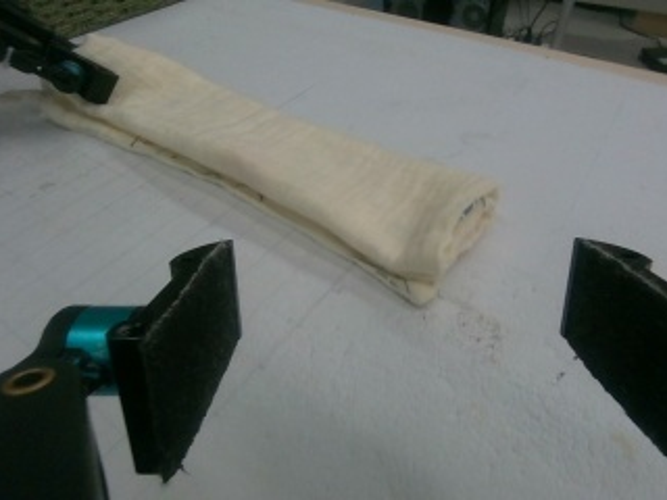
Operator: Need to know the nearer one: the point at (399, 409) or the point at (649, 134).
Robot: The point at (399, 409)
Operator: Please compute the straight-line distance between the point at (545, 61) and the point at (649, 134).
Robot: 12.1 centimetres
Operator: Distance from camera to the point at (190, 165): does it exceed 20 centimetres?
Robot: Yes
